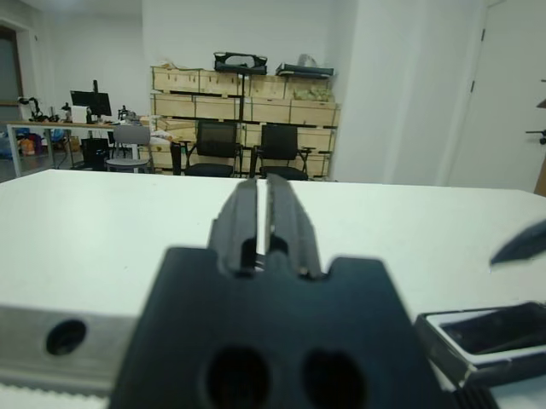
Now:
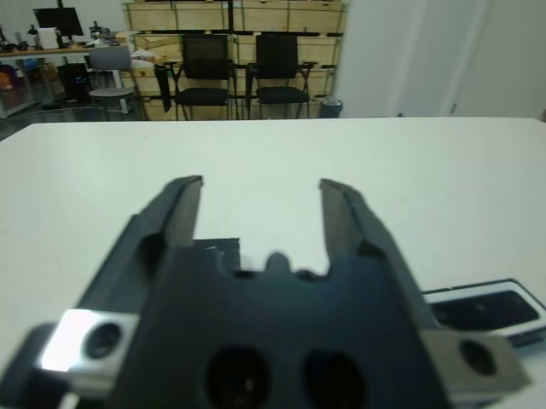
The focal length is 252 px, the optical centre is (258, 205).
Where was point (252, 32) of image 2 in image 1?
[258, 122]
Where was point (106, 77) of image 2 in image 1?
[124, 152]
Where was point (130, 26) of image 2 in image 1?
[154, 111]
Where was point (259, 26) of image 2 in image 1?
[265, 118]
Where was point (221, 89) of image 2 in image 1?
[228, 165]
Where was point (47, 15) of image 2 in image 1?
[81, 97]
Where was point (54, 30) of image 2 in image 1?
[86, 108]
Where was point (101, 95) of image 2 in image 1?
[117, 164]
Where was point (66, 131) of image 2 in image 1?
[78, 178]
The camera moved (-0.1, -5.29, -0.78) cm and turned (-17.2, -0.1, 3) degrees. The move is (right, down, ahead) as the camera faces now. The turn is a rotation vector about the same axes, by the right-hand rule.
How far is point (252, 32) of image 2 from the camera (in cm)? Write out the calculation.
Same point in image 1: (258, 122)
Lens distortion: small
Corrected for the turn = (258, 122) rotated by (17.2, 0.1, -3) degrees = (251, 26)
Parallax in y = 26 − 32 = -6 px, too small to triangulate
Depth by eye ≈ 253.6 cm
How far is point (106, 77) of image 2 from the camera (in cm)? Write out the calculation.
Same point in image 1: (124, 152)
Lens distortion: small
Corrected for the turn = (124, 152) rotated by (17.2, 0.1, -3) degrees = (104, 73)
Parallax in y = 73 − 77 = -4 px, too small to triangulate
Depth by eye ≈ 284.7 cm
